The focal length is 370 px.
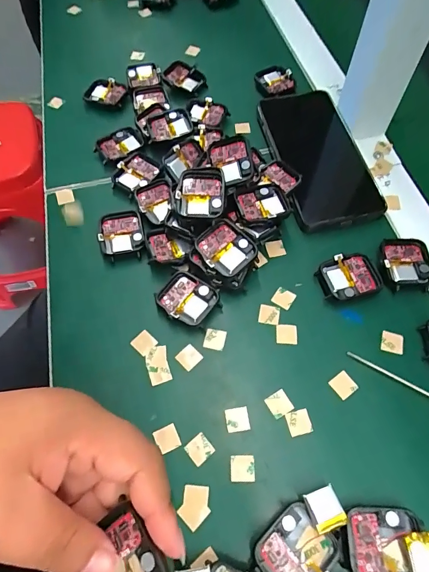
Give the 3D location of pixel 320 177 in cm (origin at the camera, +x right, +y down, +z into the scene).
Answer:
(12.8, -13.2, 45.2)

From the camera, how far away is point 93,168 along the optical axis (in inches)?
14.53

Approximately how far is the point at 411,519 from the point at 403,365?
0.097 meters

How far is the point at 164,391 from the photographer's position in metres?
0.265

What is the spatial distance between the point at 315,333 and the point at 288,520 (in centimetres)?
12.6

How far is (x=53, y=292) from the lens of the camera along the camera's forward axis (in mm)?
318

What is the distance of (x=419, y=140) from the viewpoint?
436 mm

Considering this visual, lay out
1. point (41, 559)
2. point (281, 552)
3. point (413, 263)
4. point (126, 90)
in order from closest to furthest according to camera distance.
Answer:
point (41, 559) < point (281, 552) < point (413, 263) < point (126, 90)

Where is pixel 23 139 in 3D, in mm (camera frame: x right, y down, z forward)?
(-419, -322, 817)

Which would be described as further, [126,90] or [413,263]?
[126,90]

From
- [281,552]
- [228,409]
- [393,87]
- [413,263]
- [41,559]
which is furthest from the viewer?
[393,87]

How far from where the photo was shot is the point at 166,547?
0.170 m

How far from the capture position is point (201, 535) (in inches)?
8.79

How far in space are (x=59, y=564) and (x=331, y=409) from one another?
18.0 cm

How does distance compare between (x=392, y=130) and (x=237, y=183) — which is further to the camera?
(x=392, y=130)

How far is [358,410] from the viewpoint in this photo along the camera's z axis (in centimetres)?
25.5

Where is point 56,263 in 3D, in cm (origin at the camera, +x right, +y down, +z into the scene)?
(-13.8, -2.0, 32.5)

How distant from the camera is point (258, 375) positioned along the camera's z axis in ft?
0.883

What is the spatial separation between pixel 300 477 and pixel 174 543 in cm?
9.8

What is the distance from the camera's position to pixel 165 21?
0.510 metres

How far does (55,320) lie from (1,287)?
2.672 feet

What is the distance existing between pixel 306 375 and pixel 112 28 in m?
0.613

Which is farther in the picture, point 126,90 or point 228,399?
point 126,90
